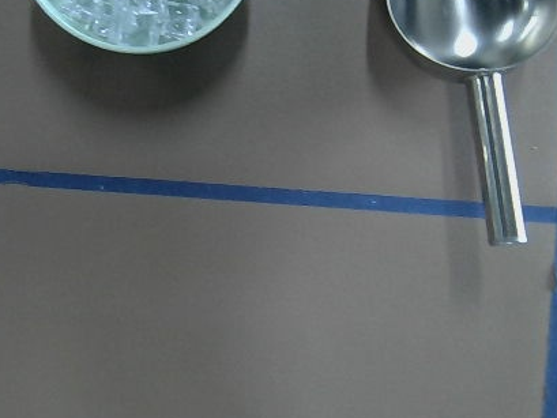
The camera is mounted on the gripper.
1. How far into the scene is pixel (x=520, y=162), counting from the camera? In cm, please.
Maybe 40.5cm.
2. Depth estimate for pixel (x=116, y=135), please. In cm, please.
Roughly 38.7cm.
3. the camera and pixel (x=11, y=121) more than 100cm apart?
Nope
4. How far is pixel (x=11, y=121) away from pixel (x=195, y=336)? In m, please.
That's roughly 0.178m.
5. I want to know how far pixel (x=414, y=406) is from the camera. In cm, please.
Maybe 40.1cm.
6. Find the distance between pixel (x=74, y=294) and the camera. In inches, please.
Looks like 15.2in.
